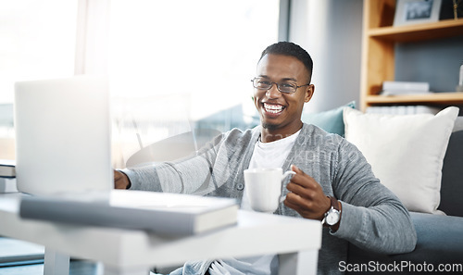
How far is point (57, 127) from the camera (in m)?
0.853
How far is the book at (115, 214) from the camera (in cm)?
62.9
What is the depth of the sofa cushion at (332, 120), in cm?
201.6
